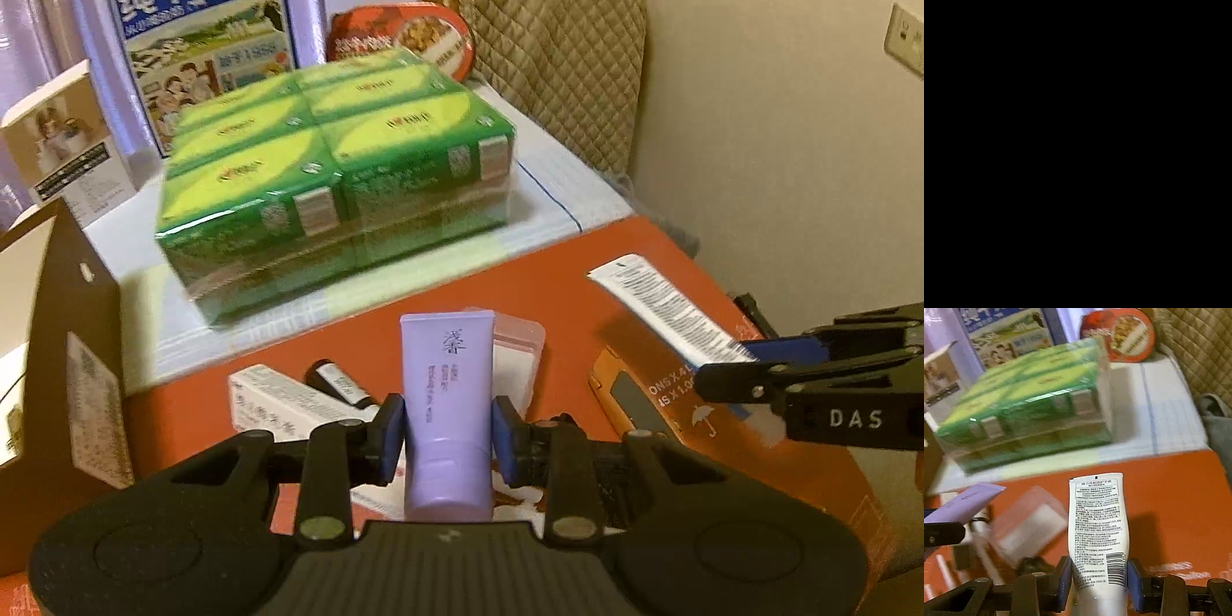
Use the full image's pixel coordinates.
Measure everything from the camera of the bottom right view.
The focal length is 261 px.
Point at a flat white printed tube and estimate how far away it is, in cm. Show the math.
Position in the image: (1098, 525)
Endpoints: (1069, 554), (1128, 554)
Apparent span = 1128 − 1069 = 59 px
Actual span ≈ 3.5 cm
Depth = focal length × actual span ÷ apparent span = 261 × 3.5 ÷ 59 = 15.5 cm
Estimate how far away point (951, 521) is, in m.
0.196
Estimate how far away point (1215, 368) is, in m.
0.559
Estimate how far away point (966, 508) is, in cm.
21.1
